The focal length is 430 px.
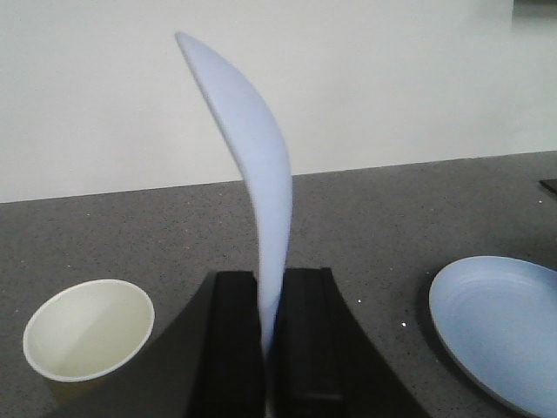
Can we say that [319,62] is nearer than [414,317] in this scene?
No

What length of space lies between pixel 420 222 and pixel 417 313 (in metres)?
0.192

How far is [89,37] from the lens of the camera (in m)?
0.561

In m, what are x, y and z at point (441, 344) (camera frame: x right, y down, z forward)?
(0.188, 0.166, 0.474)

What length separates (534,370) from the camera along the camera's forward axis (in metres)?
0.441

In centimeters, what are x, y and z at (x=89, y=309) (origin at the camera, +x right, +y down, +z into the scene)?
(-14.9, 9.7, 35.9)

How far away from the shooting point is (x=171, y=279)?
536mm

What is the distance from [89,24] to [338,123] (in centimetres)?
40.3

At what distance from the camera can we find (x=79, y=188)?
0.672 metres

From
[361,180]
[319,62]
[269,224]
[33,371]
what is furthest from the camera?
[361,180]

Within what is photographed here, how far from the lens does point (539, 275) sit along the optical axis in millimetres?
546

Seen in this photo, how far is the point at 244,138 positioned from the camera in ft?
0.313

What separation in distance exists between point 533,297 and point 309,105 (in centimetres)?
40.8

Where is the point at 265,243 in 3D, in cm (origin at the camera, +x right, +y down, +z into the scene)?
(-0.1, 1.2, 9.8)

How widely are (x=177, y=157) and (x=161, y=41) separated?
180mm

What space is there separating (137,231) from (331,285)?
0.545m

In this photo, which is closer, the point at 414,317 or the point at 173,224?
the point at 414,317

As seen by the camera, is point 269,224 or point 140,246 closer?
point 269,224

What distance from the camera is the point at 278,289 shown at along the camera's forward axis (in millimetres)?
100

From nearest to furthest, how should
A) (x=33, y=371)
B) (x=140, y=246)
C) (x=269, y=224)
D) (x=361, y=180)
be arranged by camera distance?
1. (x=269, y=224)
2. (x=33, y=371)
3. (x=140, y=246)
4. (x=361, y=180)

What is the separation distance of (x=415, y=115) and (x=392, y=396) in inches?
29.77

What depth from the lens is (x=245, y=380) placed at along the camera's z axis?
7.7 cm

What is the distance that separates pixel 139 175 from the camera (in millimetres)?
687
